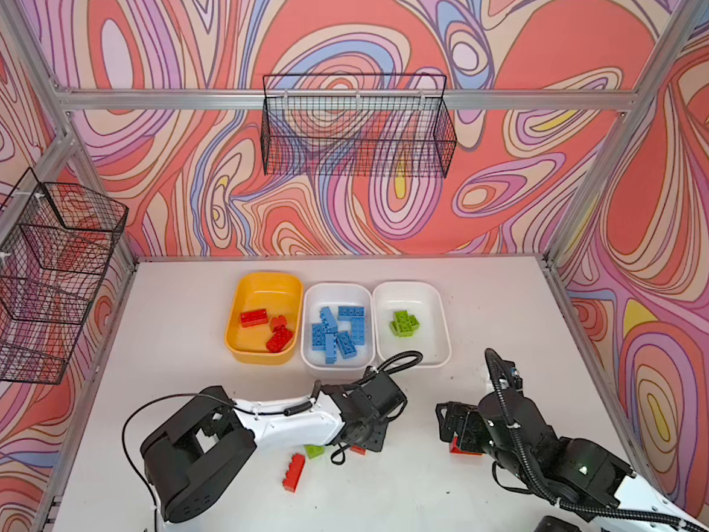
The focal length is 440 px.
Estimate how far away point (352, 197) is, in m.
1.152
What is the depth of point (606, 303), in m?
1.054
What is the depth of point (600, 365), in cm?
108.0
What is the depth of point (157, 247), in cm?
125.9
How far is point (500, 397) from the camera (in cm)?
54.7
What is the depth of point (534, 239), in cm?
126.7
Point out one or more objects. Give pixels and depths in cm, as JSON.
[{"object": "extra blue lego in bin", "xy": [346, 345], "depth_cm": 103.2}, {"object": "red lego", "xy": [294, 469], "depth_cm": 84.3}, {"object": "blue lego mid right", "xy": [344, 313], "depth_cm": 108.9}, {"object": "green lego", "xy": [406, 330], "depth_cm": 104.2}, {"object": "blue lego left cluster", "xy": [318, 332], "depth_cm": 105.1}, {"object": "blue lego upper pair", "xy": [329, 325], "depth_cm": 106.5}]
